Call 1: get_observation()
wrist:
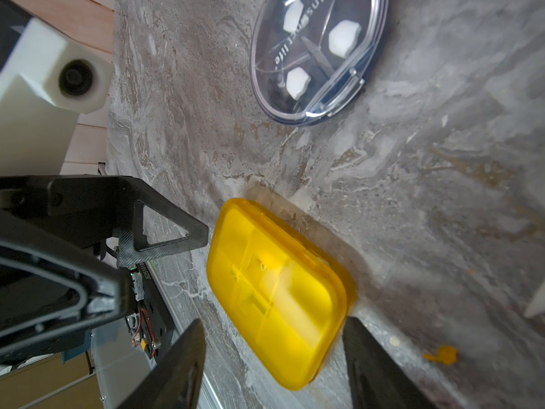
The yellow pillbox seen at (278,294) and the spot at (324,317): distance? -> 2.7 cm.
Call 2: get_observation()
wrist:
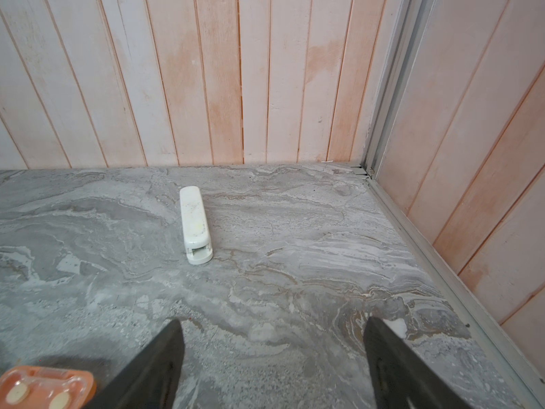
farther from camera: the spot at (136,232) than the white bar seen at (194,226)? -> Yes.
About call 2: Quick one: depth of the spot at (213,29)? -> 37.3 cm.
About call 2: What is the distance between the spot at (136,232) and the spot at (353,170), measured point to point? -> 41.0 cm.
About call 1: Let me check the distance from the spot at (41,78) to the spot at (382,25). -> 15.1 cm.
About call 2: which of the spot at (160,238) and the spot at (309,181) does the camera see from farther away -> The spot at (309,181).
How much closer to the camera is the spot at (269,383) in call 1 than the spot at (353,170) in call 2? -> 32.1 cm.
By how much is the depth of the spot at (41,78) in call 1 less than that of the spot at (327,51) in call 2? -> 29.2 cm.
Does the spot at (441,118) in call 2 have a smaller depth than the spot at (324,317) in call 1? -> No.
